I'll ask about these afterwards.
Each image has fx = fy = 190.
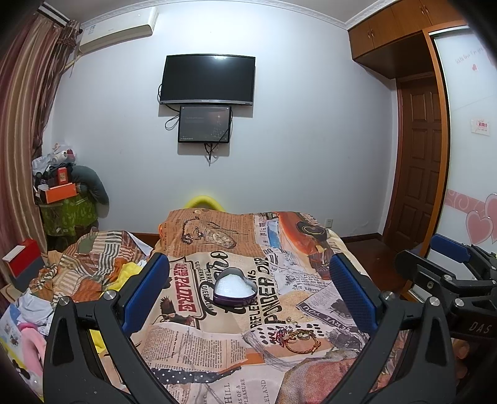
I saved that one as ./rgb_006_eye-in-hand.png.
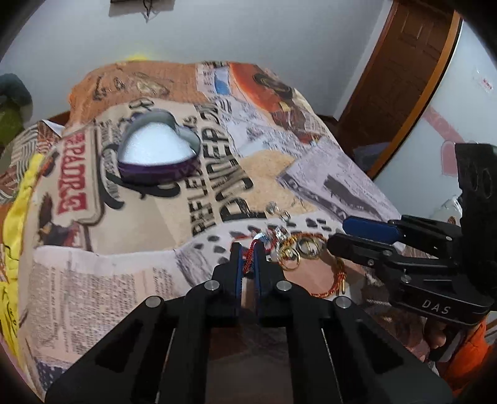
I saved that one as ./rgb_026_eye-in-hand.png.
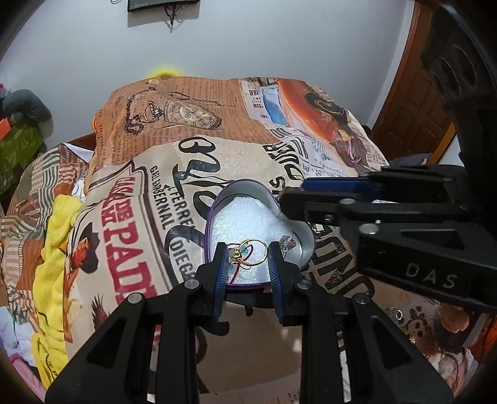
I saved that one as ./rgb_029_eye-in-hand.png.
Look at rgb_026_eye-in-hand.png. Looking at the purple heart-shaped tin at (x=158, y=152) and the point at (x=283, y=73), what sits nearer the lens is the purple heart-shaped tin at (x=158, y=152).
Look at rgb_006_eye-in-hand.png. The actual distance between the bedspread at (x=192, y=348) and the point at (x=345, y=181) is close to 191 cm.
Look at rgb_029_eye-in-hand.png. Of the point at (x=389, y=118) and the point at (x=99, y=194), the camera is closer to the point at (x=99, y=194).
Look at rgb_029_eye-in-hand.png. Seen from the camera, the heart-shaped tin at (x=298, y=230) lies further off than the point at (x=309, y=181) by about 4 cm.
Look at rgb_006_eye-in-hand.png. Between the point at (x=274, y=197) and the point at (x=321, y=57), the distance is 148 cm.
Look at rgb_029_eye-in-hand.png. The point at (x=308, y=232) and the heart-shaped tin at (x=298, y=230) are 1 cm apart.
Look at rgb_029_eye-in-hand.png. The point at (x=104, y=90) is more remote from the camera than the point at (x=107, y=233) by 64 cm.
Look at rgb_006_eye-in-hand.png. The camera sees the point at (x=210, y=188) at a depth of 154 cm.
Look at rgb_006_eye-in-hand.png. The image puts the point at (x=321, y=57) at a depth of 137 cm.
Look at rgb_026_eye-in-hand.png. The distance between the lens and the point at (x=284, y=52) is 119 cm.
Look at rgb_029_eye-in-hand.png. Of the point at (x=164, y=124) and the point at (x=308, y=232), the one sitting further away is the point at (x=164, y=124).
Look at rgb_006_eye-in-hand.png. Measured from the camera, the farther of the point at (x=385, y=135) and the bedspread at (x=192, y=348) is the point at (x=385, y=135).
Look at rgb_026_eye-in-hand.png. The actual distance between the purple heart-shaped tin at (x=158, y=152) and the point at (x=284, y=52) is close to 156 cm.
